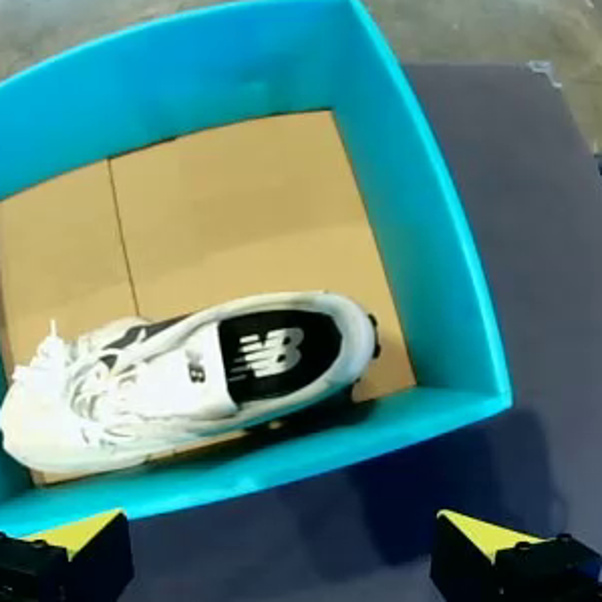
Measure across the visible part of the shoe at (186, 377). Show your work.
Real size ≈ 7.2 cm
Opposite edges: (178, 318), (196, 439)
Apparent size = sqrt((196 - 178)^2 + (439 - 318)^2) = 122 px
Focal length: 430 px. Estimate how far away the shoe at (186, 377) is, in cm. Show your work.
Depth = focal length * real size / apparent size = 430 * 7.2 / 122 = 25.4 cm
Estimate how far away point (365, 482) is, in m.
0.35
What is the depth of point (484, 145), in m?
0.36
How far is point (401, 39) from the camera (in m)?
1.10
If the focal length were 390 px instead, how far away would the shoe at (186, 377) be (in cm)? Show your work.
Depth = focal length * real size / apparent size = 390 * 7.2 / 122 = 23.0 cm
